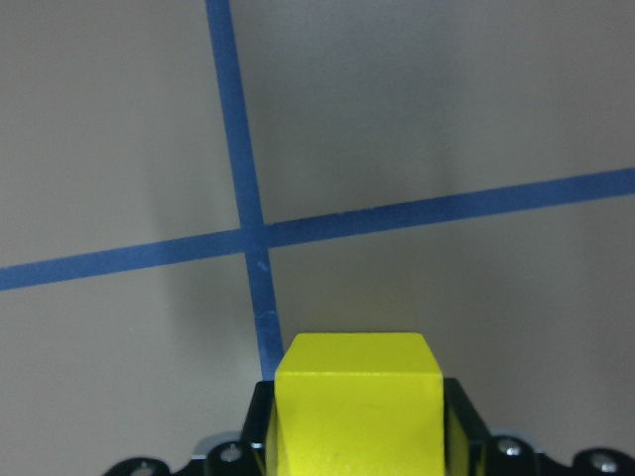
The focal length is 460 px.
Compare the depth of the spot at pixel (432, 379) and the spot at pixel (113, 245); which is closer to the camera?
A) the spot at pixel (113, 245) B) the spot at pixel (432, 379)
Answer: B) the spot at pixel (432, 379)
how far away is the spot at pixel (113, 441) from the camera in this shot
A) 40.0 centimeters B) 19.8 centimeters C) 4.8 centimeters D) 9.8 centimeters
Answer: B) 19.8 centimeters
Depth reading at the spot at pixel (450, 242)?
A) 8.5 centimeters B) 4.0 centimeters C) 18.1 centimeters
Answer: C) 18.1 centimeters
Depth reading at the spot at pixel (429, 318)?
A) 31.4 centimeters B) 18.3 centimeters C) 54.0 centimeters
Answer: B) 18.3 centimeters
